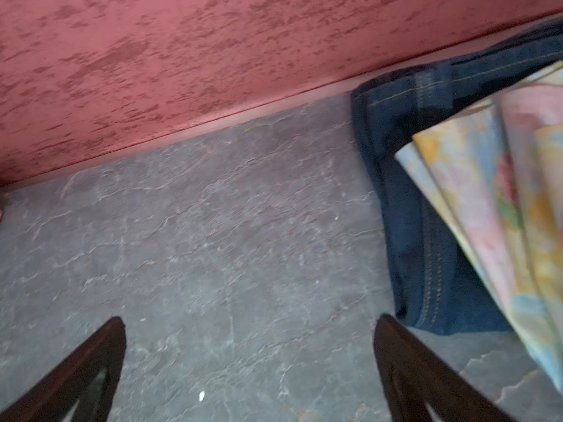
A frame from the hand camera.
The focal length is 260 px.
The fingertips would draw even with the stitched denim skirt at (413, 216) after a forward move of 4.4 inches.
From the hand's current position, the pleated floral skirt at (541, 220) is to the right.
Ignoring sideways offset, the pleated floral skirt at (541, 220) is ahead of the fingertips along the gripper's axis by 3.0 inches.
The stitched denim skirt at (413, 216) is positioned to the gripper's right.
